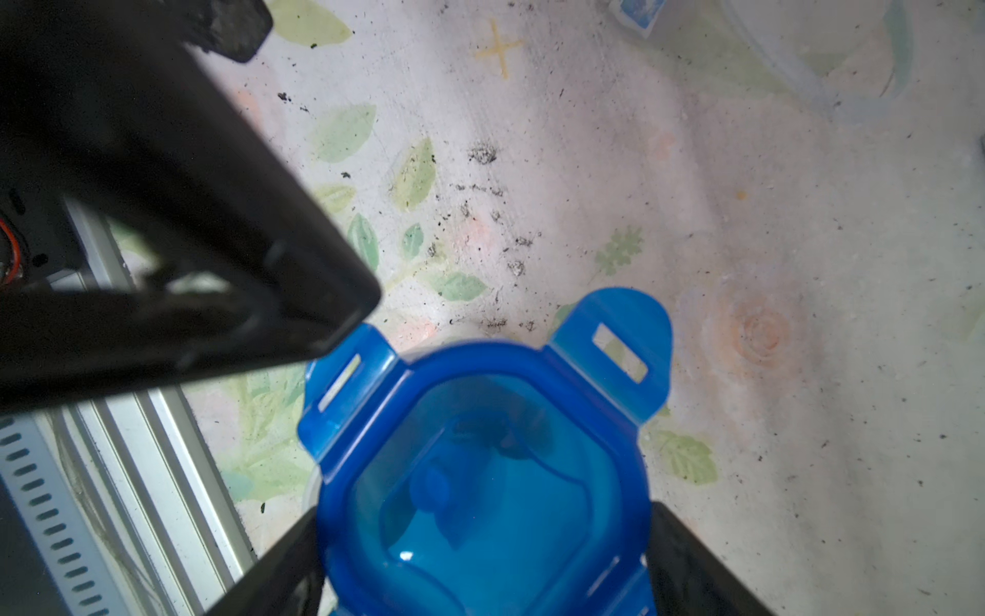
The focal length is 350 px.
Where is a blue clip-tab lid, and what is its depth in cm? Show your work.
Pixel: (479, 479)
Edges: (309, 451), (640, 451)
Apparent size = 640 - 309 = 331 px
True size ≈ 8.1 cm
Depth = focal length * true size / apparent size = 350 * 8.1 / 331 = 8.6 cm
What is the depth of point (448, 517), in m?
0.086
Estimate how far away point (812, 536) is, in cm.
24.8
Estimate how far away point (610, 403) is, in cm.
8.5
